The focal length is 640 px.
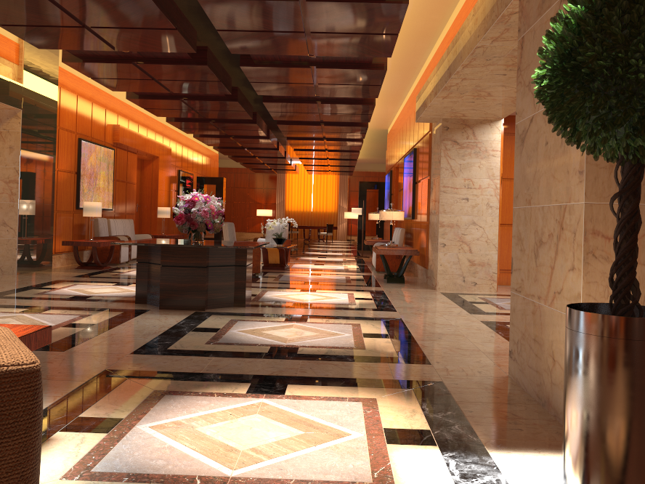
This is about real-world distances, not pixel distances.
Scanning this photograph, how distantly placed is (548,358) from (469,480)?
1.29 m

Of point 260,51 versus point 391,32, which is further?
point 260,51

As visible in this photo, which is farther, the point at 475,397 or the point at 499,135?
the point at 499,135

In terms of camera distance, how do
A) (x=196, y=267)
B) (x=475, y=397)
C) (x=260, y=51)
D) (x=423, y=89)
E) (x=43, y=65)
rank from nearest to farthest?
(x=475, y=397) → (x=196, y=267) → (x=260, y=51) → (x=423, y=89) → (x=43, y=65)

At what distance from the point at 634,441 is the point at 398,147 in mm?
15372

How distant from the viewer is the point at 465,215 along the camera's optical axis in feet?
33.4

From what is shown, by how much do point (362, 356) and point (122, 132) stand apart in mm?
11886

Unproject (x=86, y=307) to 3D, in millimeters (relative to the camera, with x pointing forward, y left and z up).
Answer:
(7258, 2652, -735)

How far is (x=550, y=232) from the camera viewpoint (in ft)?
12.4

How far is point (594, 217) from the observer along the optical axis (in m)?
3.27

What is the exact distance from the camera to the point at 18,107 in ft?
34.4

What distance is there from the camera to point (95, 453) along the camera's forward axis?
290 centimetres

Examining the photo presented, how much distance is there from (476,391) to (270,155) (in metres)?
19.3

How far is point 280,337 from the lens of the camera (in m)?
5.81

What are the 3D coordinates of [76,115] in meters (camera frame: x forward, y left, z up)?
(12.97, 4.99, 2.57)

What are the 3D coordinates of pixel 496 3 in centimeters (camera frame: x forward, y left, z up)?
(520, -143, 196)

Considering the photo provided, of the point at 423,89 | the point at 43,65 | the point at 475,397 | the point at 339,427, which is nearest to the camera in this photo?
the point at 339,427

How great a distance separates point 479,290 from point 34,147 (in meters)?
7.91

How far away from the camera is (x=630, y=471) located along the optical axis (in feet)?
6.84

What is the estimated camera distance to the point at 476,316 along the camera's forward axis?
750 cm

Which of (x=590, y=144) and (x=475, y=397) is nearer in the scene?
(x=590, y=144)

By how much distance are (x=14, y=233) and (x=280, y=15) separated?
21.0 ft

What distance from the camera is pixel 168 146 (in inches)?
763
